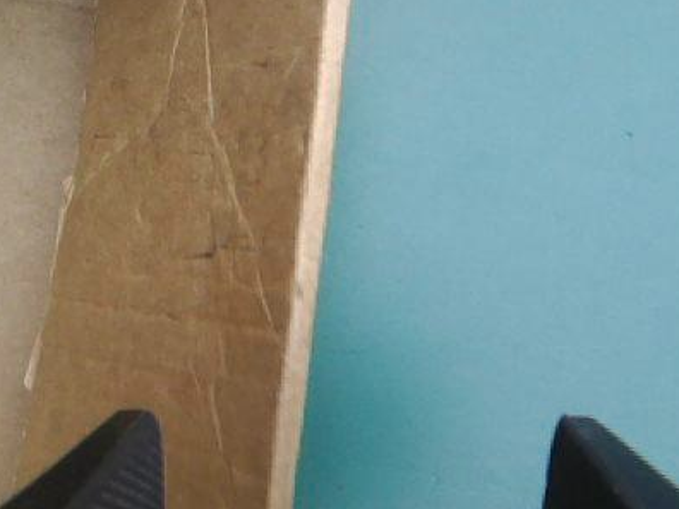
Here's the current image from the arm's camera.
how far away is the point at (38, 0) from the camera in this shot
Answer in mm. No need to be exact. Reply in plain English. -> The camera is 267 mm from the point at (38, 0).
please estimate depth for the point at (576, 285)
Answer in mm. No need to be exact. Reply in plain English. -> That's 272 mm.
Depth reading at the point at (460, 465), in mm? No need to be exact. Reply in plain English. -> I'd estimate 263 mm.
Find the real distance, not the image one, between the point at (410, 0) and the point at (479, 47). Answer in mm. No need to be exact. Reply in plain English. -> Roughly 28 mm.
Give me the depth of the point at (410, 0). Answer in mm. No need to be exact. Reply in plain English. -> Depth: 284 mm.
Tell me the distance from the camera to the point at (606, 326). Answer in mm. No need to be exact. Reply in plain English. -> Its depth is about 270 mm.
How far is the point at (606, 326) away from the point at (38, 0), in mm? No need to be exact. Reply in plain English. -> About 206 mm.
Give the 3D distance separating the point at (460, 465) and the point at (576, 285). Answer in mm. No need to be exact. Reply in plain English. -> That's roughly 68 mm.
